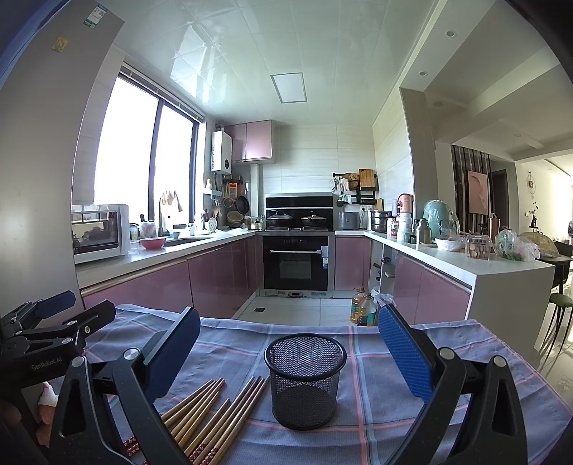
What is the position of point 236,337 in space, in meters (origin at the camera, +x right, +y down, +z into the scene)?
(-0.103, 0.182, 0.412)

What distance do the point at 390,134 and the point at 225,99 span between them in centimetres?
188.7

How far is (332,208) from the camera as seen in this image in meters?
2.834

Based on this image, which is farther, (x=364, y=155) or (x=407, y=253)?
(x=364, y=155)

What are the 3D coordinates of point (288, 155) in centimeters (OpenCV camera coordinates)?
(1.5, -131.4, 295.3)

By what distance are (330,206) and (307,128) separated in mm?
1227

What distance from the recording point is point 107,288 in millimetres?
602

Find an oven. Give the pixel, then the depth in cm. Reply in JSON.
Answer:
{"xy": [296, 263], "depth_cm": 256.4}

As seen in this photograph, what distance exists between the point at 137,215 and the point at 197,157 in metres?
1.179

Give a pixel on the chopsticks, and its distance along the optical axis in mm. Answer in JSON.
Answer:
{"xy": [218, 411], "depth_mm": 216}

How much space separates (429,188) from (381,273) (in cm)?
87.2

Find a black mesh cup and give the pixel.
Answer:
(305,379)

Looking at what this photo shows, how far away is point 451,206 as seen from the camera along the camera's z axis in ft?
9.026

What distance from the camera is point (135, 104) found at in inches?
48.80

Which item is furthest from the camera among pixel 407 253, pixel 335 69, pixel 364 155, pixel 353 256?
pixel 364 155

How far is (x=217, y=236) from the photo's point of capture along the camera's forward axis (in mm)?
1942

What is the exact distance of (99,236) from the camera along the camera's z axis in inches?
27.88

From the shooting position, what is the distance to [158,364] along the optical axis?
66 millimetres

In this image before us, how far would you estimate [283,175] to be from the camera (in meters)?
3.001
